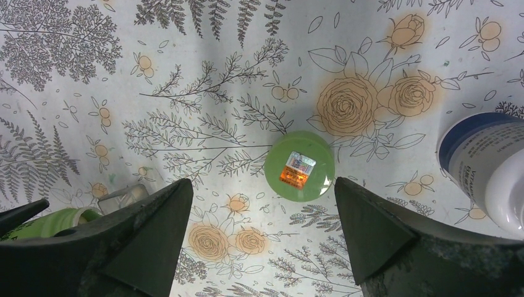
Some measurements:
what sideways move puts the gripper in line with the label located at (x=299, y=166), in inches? 1.0 right
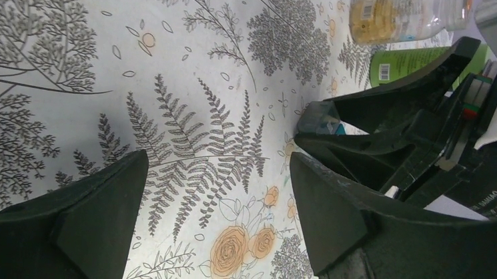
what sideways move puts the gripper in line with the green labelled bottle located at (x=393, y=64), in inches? 8.0 right
